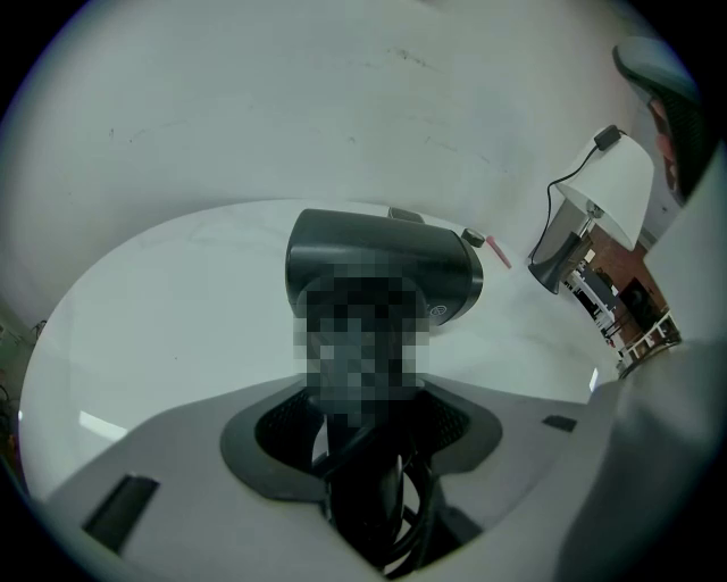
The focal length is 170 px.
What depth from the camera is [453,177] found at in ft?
1.129

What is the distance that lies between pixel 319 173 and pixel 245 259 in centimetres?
21.7

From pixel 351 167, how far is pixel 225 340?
339mm

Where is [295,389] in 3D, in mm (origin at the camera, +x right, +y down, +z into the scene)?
(-34, 49, 75)

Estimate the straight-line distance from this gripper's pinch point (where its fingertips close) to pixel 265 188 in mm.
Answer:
349

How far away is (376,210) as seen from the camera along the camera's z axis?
32.2 centimetres

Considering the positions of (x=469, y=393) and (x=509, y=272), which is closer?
(x=469, y=393)

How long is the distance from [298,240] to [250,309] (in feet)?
0.323

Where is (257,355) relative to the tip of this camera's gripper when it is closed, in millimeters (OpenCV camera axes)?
(-95, 0, 12)

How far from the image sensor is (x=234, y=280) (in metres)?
0.157

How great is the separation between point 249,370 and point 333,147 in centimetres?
35.1

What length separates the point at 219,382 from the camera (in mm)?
101

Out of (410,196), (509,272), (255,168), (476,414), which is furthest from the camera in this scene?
(410,196)

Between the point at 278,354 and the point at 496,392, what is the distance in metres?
0.147

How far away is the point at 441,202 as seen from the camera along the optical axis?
38.1cm

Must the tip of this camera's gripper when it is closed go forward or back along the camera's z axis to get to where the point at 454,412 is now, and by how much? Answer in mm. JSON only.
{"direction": "back", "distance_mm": 50}

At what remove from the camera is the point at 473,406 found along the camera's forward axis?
0.057 metres

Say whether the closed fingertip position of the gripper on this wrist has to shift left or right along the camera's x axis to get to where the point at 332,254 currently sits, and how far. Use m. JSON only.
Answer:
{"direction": "left", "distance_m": 0.026}

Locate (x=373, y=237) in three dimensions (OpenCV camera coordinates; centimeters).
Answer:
(0.5, -3.1, 9.8)

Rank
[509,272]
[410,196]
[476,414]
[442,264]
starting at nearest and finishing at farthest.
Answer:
[476,414] → [442,264] → [509,272] → [410,196]

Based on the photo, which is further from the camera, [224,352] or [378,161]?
[378,161]

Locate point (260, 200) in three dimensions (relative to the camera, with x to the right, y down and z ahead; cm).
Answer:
(-19.9, -17.3, 27.8)

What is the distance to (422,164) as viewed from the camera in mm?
312

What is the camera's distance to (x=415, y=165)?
311mm

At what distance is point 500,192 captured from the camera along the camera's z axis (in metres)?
0.387

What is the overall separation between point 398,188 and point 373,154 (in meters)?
0.090
